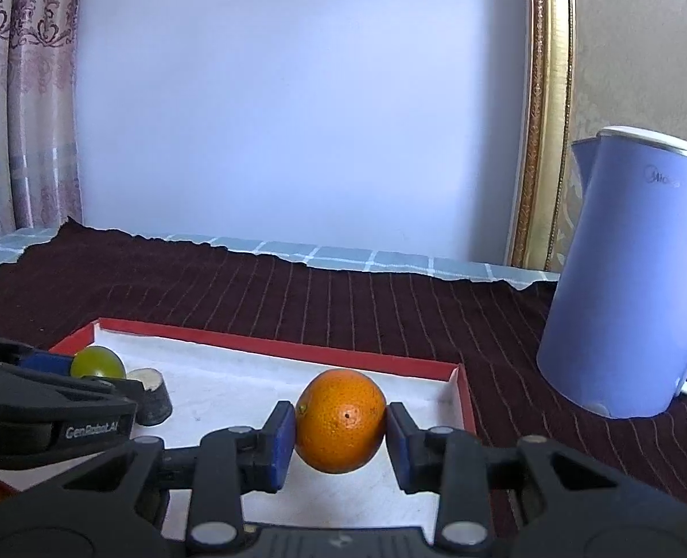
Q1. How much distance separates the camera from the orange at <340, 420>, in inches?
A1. It's about 5.1 in away.

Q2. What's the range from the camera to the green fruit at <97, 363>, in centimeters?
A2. 19.3 cm.

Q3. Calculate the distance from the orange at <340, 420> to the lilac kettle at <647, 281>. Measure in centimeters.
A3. About 27.1 cm apart.

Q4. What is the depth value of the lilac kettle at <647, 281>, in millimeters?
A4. That's 264 mm.

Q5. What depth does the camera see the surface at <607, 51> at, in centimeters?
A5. I'd estimate 54.9 cm.

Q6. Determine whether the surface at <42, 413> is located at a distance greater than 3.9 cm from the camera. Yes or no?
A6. yes

